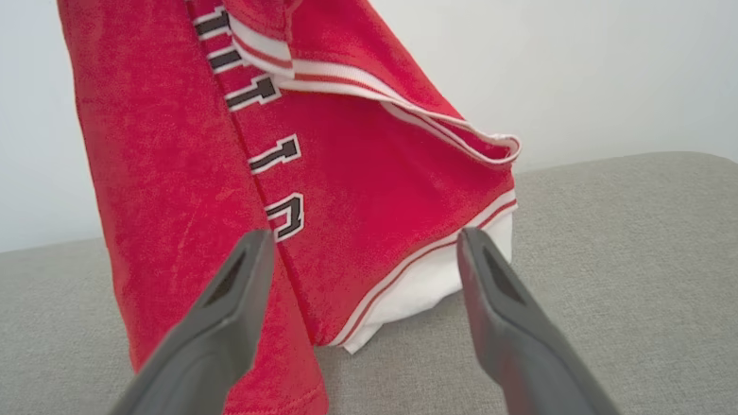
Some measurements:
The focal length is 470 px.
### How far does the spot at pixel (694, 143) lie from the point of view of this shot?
66.4 centimeters.

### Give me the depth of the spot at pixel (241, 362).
8.5 centimeters.

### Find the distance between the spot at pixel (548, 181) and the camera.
49.3 centimeters.

